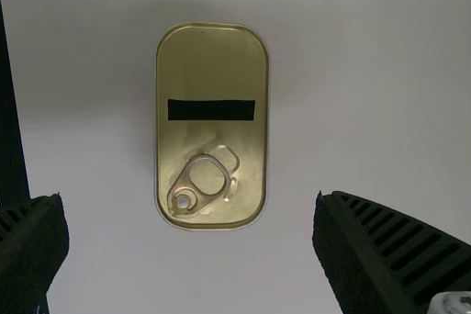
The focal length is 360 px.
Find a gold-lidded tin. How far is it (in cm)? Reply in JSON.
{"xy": [212, 65], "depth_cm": 17.5}
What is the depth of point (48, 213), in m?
0.104
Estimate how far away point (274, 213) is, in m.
0.234
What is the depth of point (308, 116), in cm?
23.1
